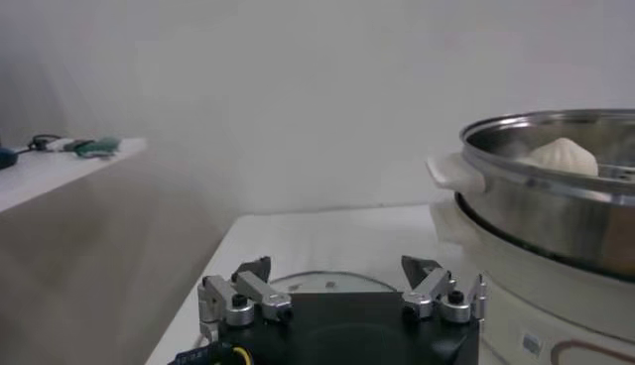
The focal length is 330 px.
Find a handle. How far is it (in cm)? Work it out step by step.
Pixel: (454, 175)
Edges: (430, 173), (480, 173)
Span in the image = 480 − 430 = 50 px
Actual span ≈ 4.8 cm
Depth = focal length × actual span / span in the image = 330 × 4.8 / 50 = 31.7 cm
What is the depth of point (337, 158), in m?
0.683
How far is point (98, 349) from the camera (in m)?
0.900
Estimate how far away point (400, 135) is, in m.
0.661
